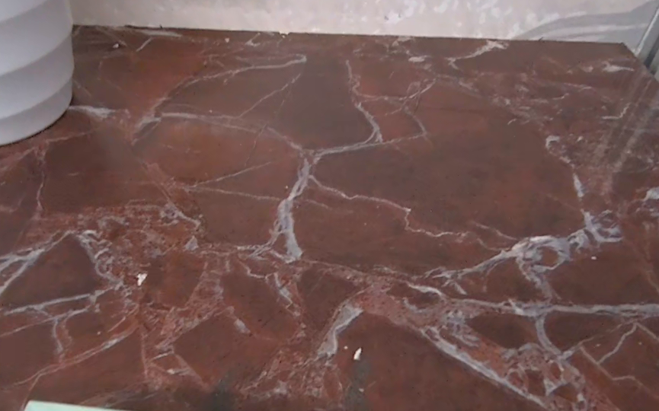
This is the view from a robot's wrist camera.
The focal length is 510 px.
Q: Quick one: the point at (537, 285) nearer the lens than the point at (202, 167)?
[1] No
[2] Yes
A: [2] Yes
Q: Quick one: the point at (12, 170) nearer the lens than the point at (274, 301)?
[1] Yes
[2] No
A: [2] No
Q: Quick one: the point at (526, 40) nearer the lens than the point at (78, 270)?
[1] No
[2] Yes
A: [1] No
Q: What distance is the point at (348, 115) from the camera at?
[1] 0.143 m
[2] 0.220 m
[3] 0.338 m
A: [3] 0.338 m
Q: Please determine how far apart the point at (78, 270) and the point at (202, 167) are.
[1] 0.088 m
[2] 0.055 m
A: [1] 0.088 m
Q: Quick check: how far is the point at (537, 285) from the point at (274, 301)?
[1] 0.125 m
[2] 0.084 m
[3] 0.186 m
A: [1] 0.125 m
